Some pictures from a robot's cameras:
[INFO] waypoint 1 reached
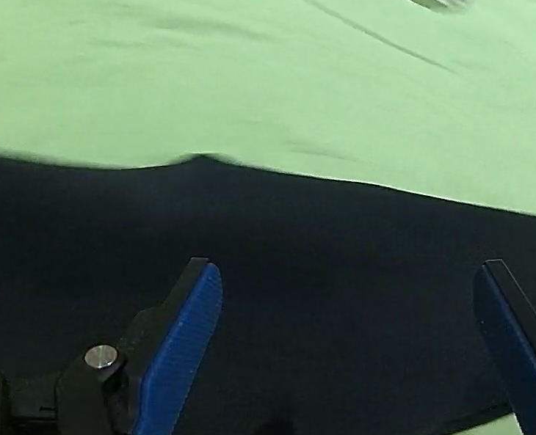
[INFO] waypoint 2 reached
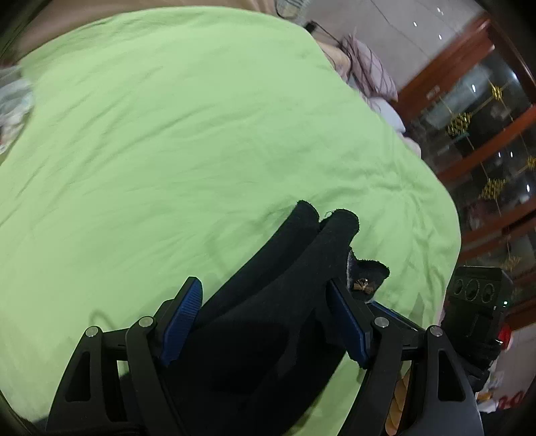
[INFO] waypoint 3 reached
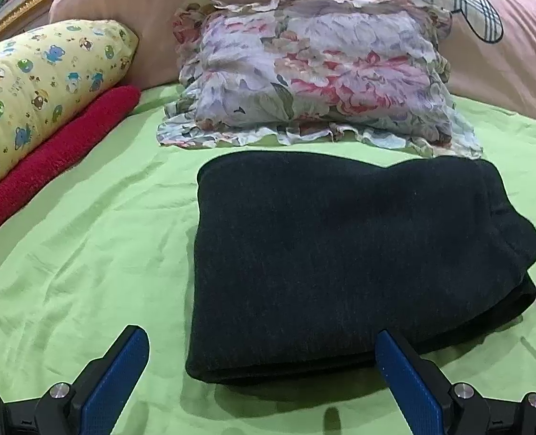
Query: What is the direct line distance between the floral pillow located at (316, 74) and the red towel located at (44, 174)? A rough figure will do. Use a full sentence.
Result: The distance of the floral pillow located at (316, 74) from the red towel located at (44, 174) is about 408 millimetres.
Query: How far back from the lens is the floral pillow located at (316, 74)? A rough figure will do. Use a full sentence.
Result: Measured from the camera, the floral pillow located at (316, 74) is 367 millimetres away.
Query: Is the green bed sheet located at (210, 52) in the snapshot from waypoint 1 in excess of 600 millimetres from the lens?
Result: no
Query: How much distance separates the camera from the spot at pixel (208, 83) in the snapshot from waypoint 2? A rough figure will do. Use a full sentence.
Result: The camera depth at the spot at pixel (208, 83) in the snapshot from waypoint 2 is 202 millimetres.
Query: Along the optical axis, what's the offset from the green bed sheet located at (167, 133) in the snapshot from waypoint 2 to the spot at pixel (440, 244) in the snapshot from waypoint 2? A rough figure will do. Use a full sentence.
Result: The additional distance from the camera to the spot at pixel (440, 244) in the snapshot from waypoint 2, beyond the green bed sheet located at (167, 133) in the snapshot from waypoint 2, is 106 millimetres.
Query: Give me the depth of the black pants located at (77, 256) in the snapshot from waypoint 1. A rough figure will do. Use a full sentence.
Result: Looking through the camera, the black pants located at (77, 256) in the snapshot from waypoint 1 is about 192 millimetres away.
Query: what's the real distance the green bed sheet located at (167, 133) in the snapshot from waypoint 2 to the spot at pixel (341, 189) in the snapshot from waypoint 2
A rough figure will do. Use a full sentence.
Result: Between the green bed sheet located at (167, 133) in the snapshot from waypoint 2 and the spot at pixel (341, 189) in the snapshot from waypoint 2, the distance is 193 millimetres.
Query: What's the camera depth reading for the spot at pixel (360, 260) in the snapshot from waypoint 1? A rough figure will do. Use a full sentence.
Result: Seen from the camera, the spot at pixel (360, 260) in the snapshot from waypoint 1 lies at a depth of 242 millimetres.
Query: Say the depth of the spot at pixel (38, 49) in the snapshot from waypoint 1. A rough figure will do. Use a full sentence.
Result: The range from the camera to the spot at pixel (38, 49) in the snapshot from waypoint 1 is 239 millimetres.
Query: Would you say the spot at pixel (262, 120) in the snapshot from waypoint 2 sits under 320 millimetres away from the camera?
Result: yes
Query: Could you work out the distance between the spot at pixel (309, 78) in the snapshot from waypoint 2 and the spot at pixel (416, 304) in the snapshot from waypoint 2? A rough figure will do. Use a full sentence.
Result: The spot at pixel (309, 78) in the snapshot from waypoint 2 and the spot at pixel (416, 304) in the snapshot from waypoint 2 sit about 416 millimetres from each other.
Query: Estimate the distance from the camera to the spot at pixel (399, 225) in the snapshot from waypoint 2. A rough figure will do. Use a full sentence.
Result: From where the picture was taken, the spot at pixel (399, 225) in the snapshot from waypoint 2 is about 242 millimetres away.
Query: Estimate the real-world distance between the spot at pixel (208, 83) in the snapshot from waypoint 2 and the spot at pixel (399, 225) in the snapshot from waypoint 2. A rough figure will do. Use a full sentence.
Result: The spot at pixel (208, 83) in the snapshot from waypoint 2 and the spot at pixel (399, 225) in the snapshot from waypoint 2 are 310 millimetres apart.
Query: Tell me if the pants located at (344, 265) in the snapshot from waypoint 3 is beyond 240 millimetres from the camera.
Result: no
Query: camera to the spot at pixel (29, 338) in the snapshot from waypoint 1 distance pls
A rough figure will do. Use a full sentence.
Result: The camera is separated from the spot at pixel (29, 338) in the snapshot from waypoint 1 by 172 millimetres.
